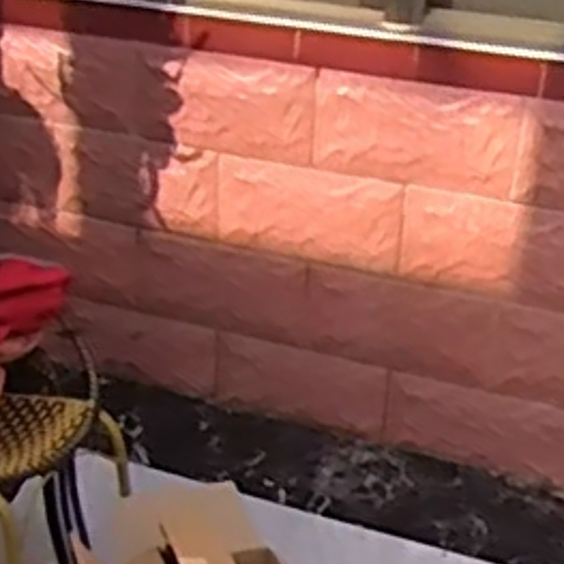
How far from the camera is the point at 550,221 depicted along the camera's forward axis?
232.1cm

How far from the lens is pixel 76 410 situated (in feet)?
6.316

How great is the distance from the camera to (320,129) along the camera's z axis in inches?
96.07

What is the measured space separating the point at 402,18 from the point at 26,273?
88.0 centimetres

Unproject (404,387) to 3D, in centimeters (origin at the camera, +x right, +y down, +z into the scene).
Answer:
(26.0, 22.4, 262.8)

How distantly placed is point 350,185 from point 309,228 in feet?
0.473

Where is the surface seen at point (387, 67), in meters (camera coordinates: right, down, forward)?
(0.196, -0.401, 2.364)

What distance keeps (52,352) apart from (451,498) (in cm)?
88.3

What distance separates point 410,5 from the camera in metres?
2.303

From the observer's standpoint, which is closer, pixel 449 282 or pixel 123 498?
pixel 123 498

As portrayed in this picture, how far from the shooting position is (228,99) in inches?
97.80

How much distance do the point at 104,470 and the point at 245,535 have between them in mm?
256

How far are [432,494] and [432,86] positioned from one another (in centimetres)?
80.4

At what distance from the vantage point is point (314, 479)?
252.1cm

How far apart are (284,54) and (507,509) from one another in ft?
3.278

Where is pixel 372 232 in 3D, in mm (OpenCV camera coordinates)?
(182, -99, 2537)

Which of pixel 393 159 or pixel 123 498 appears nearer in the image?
pixel 123 498

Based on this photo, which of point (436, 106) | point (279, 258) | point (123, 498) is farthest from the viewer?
point (279, 258)

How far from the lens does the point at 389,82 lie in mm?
2372

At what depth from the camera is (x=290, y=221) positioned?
2.582m

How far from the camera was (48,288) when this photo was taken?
1.914m

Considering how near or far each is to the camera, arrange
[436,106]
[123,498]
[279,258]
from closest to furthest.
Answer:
1. [123,498]
2. [436,106]
3. [279,258]
